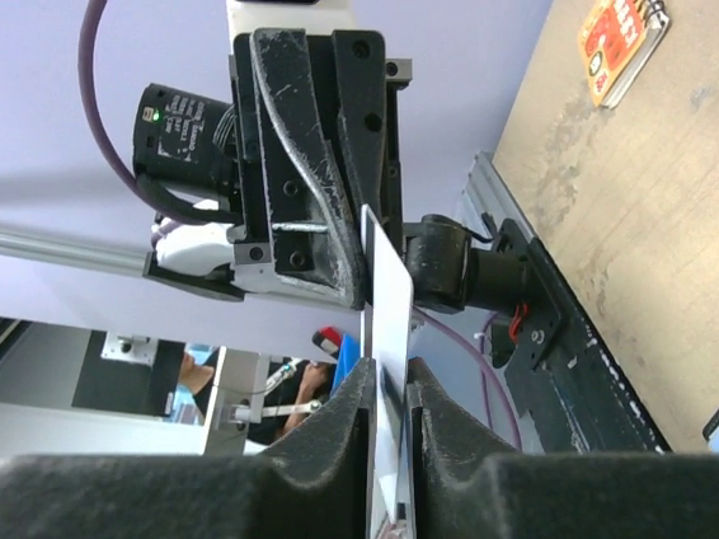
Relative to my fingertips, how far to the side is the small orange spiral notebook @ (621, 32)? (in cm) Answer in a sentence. My estimate is 20 cm to the right.
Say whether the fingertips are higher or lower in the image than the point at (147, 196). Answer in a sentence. The fingertips are lower in the image.
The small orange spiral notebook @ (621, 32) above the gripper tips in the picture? Yes.
